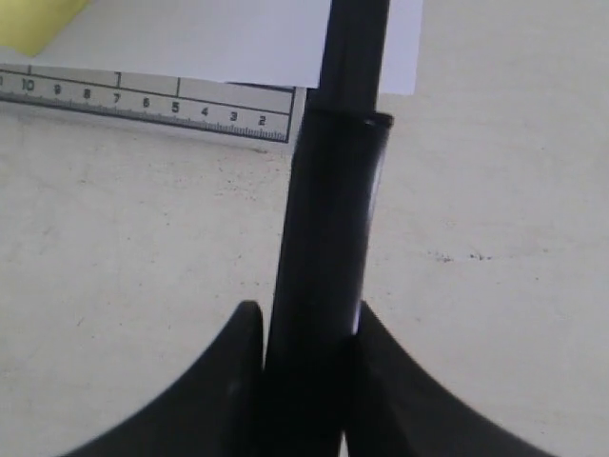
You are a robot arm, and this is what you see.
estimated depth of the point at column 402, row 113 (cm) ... 20.3
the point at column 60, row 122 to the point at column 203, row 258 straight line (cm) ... 8.4
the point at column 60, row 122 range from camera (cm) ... 20.2
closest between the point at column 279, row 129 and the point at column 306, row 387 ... point at column 306, row 387
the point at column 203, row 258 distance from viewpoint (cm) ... 20.6
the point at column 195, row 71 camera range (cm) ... 16.3
